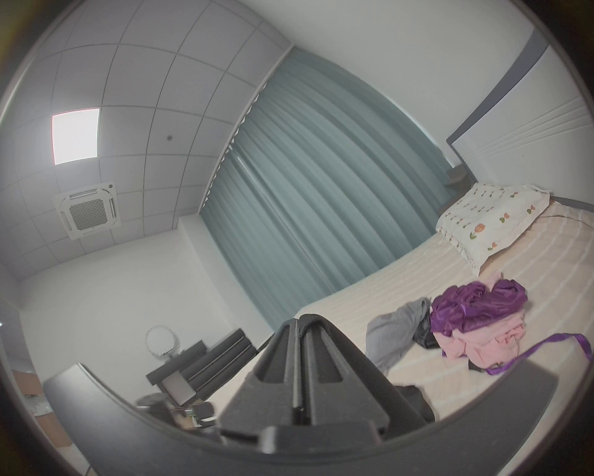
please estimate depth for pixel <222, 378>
Close to 1.749 meters.
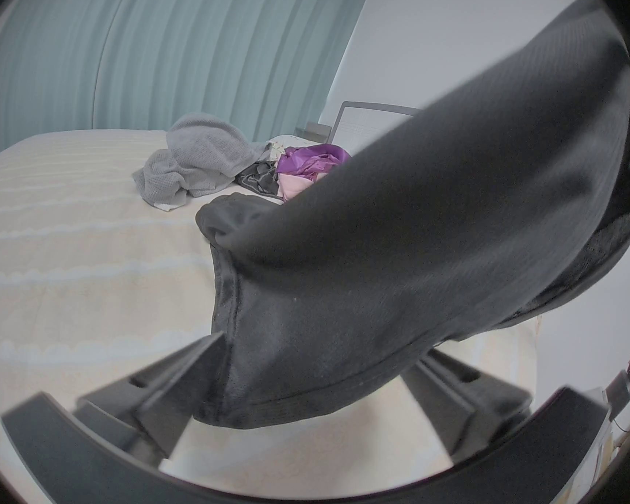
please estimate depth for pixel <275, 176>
Close to 0.370 meters.
